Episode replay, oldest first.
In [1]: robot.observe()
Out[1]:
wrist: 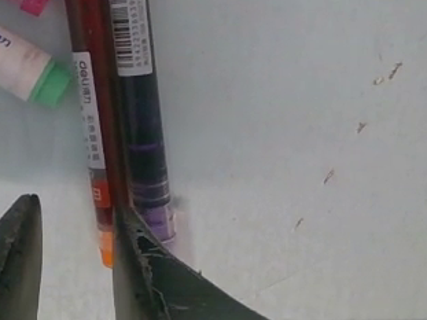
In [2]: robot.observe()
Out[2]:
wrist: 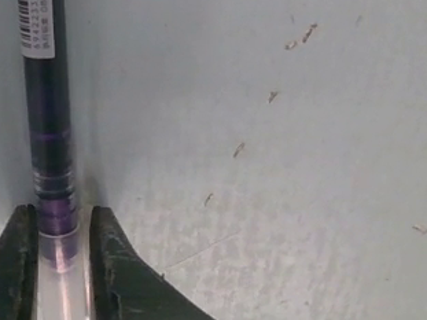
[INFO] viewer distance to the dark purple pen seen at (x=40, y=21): 114 mm
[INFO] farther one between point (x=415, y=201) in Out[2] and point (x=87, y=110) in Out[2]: point (x=415, y=201) in Out[2]
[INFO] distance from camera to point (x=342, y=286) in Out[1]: 179 mm
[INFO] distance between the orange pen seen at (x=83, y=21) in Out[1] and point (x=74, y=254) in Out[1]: 65 mm
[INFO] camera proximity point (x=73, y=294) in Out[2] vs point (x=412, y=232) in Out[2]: point (x=73, y=294) in Out[2]
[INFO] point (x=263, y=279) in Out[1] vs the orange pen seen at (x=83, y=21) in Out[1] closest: the orange pen seen at (x=83, y=21) in Out[1]
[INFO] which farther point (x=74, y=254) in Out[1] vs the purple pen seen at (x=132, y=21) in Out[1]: point (x=74, y=254) in Out[1]
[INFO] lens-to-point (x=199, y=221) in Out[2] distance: 157 mm
